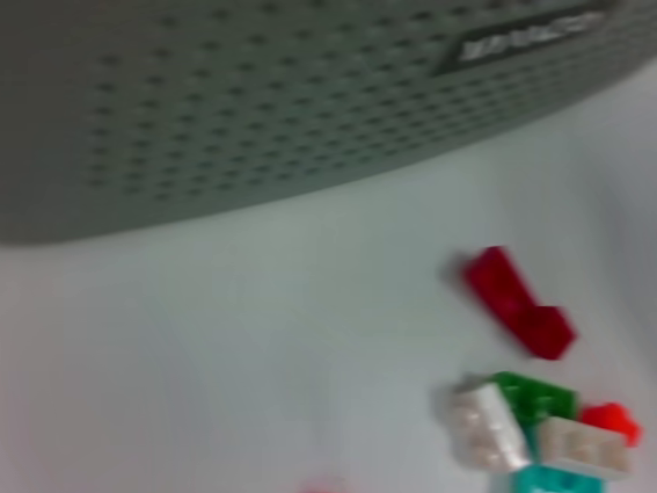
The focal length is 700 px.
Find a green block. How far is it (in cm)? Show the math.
Location: (534, 399)
Edge pixels: (525, 426), (538, 380)
Size in pixels = sqrt((538 - 525)^2 + (426 - 380)^2) = 48 px
Actual size: about 1.9 cm
Depth = focal length * actual size / size in pixels = 700 * 1.9 / 48 = 27.7 cm
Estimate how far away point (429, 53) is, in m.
0.183
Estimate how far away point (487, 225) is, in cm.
29.9
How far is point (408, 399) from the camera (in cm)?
26.8
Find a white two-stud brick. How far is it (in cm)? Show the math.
Location: (576, 447)
Edge pixels: (537, 438), (628, 458)
Size in pixels = sqrt((628 - 537)^2 + (458 - 438)^2) = 93 px
Actual size: about 3.7 cm
Depth = focal length * actual size / size in pixels = 700 * 3.7 / 93 = 27.8 cm
